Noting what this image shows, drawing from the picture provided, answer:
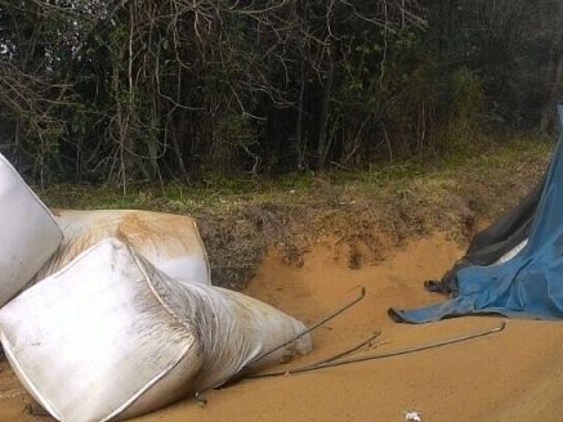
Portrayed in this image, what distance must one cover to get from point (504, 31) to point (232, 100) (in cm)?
1189

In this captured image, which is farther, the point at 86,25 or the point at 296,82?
the point at 296,82

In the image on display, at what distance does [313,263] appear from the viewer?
1002cm

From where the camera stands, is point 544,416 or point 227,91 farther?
point 227,91

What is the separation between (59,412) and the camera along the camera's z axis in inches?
208

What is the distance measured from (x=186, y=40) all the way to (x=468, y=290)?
5.20 meters

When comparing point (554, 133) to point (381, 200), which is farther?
point (554, 133)

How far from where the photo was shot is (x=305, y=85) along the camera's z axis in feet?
50.1

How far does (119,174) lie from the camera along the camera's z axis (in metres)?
12.2

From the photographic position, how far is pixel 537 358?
268 inches

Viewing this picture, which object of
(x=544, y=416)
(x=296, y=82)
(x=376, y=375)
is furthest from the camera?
(x=296, y=82)

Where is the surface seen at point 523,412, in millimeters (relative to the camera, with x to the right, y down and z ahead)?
(1523, 1269, 5390)

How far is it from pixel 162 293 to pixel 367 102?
418 inches

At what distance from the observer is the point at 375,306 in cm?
947

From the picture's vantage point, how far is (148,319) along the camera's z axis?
17.6 feet

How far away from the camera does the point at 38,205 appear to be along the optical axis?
6859mm

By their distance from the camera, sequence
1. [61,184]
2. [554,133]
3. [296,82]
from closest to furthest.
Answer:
1. [61,184]
2. [296,82]
3. [554,133]

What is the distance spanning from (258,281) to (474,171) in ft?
24.7

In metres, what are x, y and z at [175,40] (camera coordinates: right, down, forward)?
(-1.36, -2.23, 11.64)

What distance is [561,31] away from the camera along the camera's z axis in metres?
24.6

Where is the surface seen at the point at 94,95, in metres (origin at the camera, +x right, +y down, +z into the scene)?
(-2.54, -1.58, 12.31)

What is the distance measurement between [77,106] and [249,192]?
2564mm

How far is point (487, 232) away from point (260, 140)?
5.77 meters
